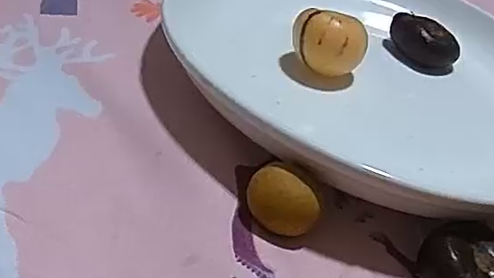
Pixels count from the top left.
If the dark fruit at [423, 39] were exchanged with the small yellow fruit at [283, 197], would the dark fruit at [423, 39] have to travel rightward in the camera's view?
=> no
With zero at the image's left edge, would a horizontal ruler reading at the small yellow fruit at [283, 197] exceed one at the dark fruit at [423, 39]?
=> no
